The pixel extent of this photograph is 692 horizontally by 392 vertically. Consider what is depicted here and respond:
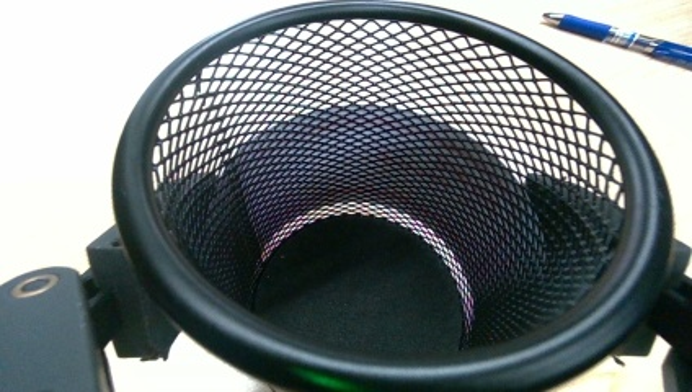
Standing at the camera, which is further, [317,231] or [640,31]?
[640,31]

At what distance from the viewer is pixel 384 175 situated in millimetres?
153

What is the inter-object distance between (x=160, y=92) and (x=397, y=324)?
0.362ft

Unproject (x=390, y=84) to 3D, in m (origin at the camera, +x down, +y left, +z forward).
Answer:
(-0.040, -0.016, 0.126)

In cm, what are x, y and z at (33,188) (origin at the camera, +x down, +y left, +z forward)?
(-0.4, 16.7, 18.7)

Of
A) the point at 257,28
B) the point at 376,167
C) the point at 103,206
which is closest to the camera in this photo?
the point at 257,28

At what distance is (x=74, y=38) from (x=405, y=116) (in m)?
0.294

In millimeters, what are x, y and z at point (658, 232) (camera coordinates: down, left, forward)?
(6, -54, 61)

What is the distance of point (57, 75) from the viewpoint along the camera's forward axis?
247 mm

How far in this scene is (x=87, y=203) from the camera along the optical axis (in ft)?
0.599

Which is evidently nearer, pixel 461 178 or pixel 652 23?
pixel 461 178

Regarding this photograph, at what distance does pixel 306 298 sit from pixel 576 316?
0.106 meters

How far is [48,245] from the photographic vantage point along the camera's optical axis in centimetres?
16.7

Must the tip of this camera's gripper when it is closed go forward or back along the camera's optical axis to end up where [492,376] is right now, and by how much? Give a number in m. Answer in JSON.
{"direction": "back", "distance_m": 0.067}

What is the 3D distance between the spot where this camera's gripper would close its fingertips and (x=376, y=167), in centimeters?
4.2

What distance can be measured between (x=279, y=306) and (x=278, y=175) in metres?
0.051

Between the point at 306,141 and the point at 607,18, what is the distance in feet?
1.132

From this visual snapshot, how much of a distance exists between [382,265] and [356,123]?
0.201 ft

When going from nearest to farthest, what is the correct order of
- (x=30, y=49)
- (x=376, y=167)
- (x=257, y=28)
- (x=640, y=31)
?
(x=257, y=28) → (x=376, y=167) → (x=30, y=49) → (x=640, y=31)

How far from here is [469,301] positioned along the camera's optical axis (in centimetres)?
13.9

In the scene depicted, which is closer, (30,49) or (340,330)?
(340,330)

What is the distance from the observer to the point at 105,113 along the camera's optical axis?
8.84 inches

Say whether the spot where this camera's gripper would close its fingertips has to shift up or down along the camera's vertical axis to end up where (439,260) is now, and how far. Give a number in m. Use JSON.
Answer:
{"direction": "down", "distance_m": 0.026}

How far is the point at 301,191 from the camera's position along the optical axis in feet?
0.494

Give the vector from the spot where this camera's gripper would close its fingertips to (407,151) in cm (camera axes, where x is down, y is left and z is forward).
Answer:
(-2.0, -1.5, 3.0)

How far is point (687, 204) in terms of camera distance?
0.191 metres

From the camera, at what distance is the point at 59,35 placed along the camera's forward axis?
280 mm
